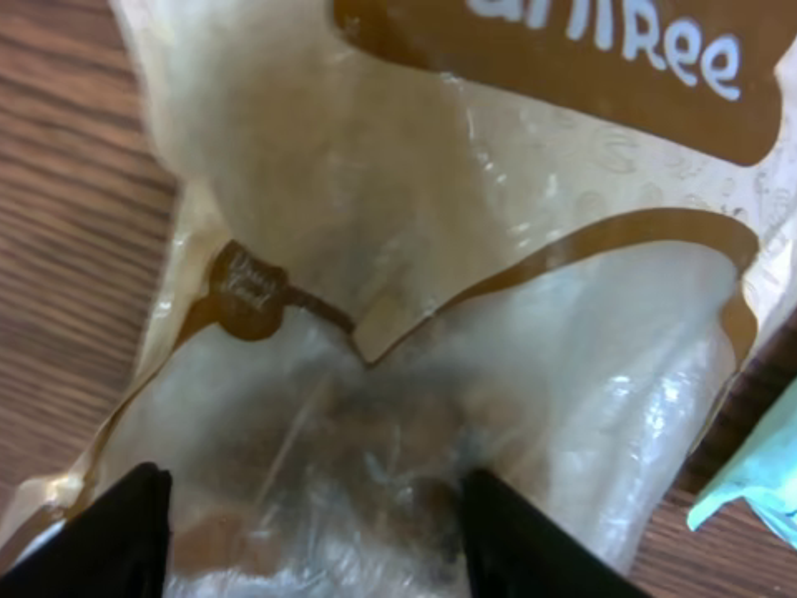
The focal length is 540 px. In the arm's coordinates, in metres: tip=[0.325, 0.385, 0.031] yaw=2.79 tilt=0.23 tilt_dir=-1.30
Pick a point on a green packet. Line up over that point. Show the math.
Green packet: pixel (796, 467)
Where the gripper would land: (334, 468)
Gap right in the image ≈ 0.085 m
Gap up in the image ≈ 0.003 m
Image right, in the arm's axes = (cos(yaw), sin(yaw)) = (cos(2.79), sin(2.79)) = (-0.939, 0.344)
Image up, in the arm's axes = (-sin(yaw), cos(yaw)) = (-0.344, -0.939)
Move = gap right · image right + gap up · image up = 0.085 · (-0.939, 0.344) + 0.003 · (-0.344, -0.939) = (-0.081, 0.026) m
Target = tip + move = (0.325, 0.385) + (-0.081, 0.026) = (0.244, 0.411) m
Distance to move = √((-0.081)² + 0.026²) = 0.085 m
Already lined up (within 0.02 m)? 0.085 ≥ 0.02, so no
